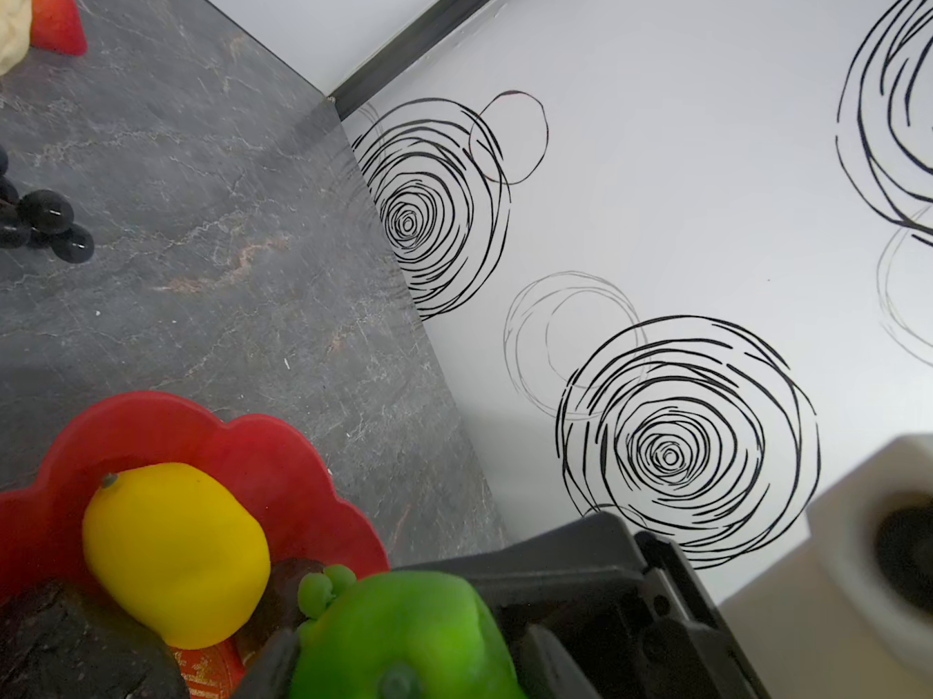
What's the distance from my viewpoint to the yellow lemon at (172, 538), in metres? Number only. 0.177
